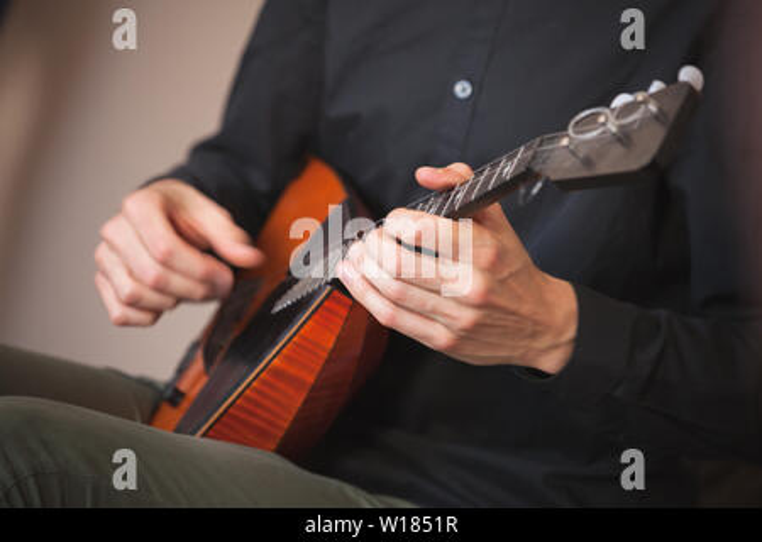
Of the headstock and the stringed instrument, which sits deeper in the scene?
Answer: The more distant is the stringed instrument.
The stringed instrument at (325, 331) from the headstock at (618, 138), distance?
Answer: That's roughly 29.5 cm.
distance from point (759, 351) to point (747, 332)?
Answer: They're about 1.9 cm apart.
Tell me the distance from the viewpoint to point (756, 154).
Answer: About 80.0 cm.
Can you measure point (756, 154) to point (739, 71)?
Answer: 6.8 cm or so.
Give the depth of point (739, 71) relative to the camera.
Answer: About 81.6 cm from the camera.
